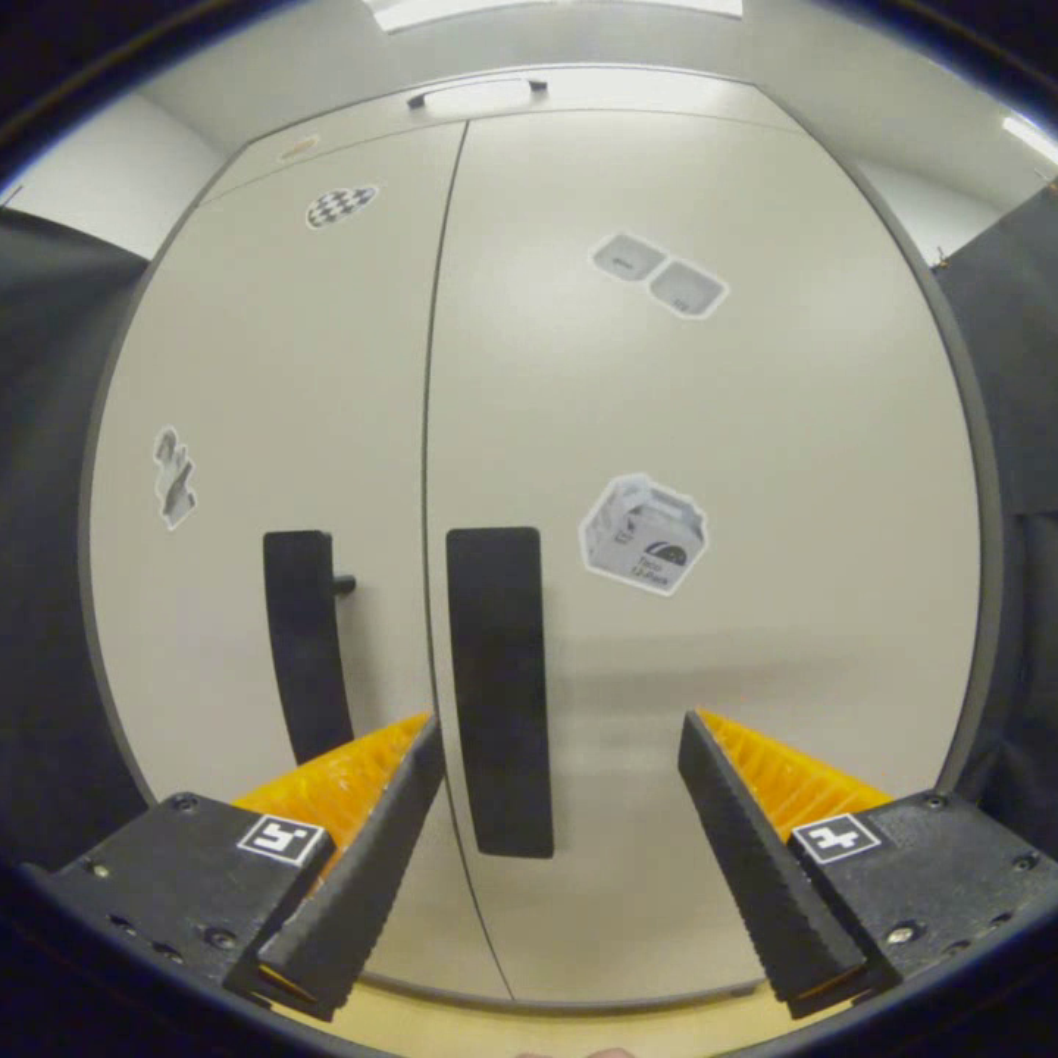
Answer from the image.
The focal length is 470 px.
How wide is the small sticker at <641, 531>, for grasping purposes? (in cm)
That'd be about 4.5 cm.
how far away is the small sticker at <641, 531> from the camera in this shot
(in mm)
Somewhere near 168 mm.
